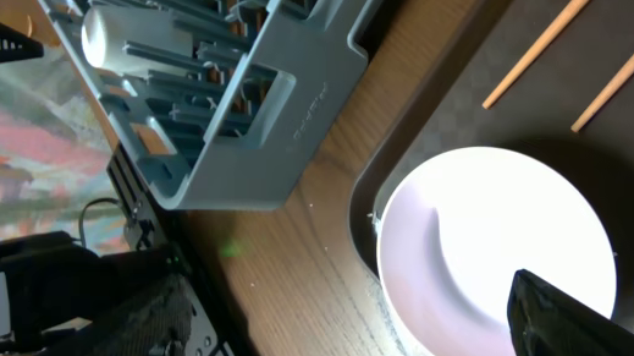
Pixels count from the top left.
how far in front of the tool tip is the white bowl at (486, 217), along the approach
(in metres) 0.135 m
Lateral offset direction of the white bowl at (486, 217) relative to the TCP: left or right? right
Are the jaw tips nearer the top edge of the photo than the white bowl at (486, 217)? no
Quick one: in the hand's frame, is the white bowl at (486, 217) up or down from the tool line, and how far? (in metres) down by 0.060 m
